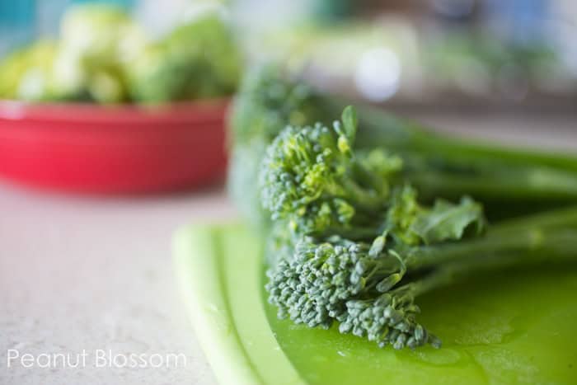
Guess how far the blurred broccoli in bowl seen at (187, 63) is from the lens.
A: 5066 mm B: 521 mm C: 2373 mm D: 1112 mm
B
